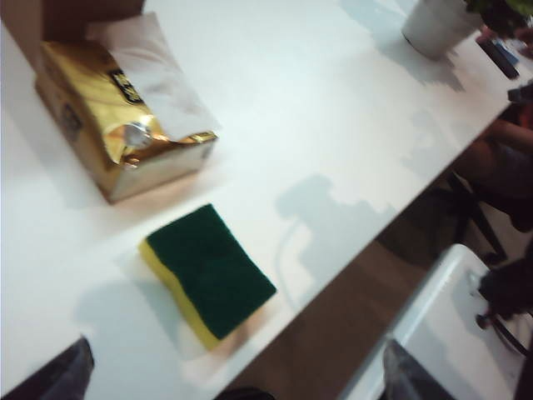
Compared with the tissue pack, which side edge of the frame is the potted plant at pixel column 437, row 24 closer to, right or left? Right.
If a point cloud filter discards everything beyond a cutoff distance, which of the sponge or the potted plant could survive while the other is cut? The sponge.
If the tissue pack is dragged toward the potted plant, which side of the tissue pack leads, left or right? Right.
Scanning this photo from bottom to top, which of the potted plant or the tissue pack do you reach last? The potted plant.
